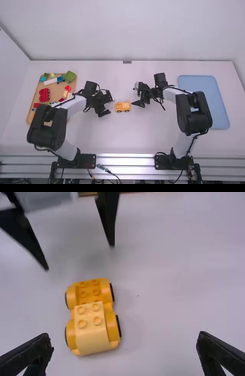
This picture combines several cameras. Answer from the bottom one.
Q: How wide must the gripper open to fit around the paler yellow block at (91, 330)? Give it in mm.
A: 52 mm
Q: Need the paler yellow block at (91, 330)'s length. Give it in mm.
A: 94 mm
